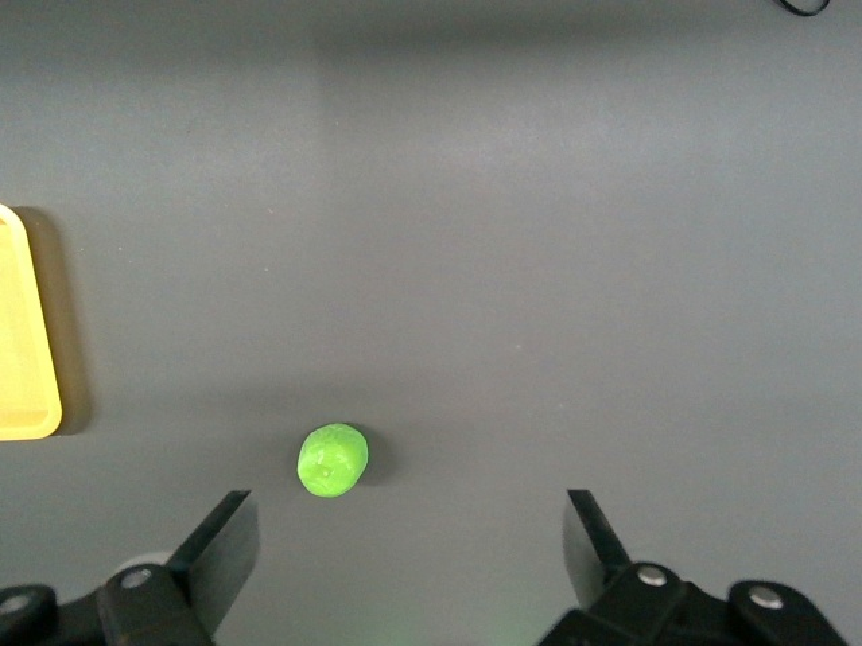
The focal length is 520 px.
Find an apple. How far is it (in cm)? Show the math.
Location: (333, 459)
Endpoints: (333, 423), (333, 497)
Size in the image = 497 - 423 = 74 px
True size ~ 8.1 cm
Distance = focal length * true size / size in the image = 520 * 8.1 / 74 = 56.9 cm
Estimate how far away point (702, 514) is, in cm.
62.5
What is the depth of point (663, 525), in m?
0.628
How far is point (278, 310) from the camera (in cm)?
58.3
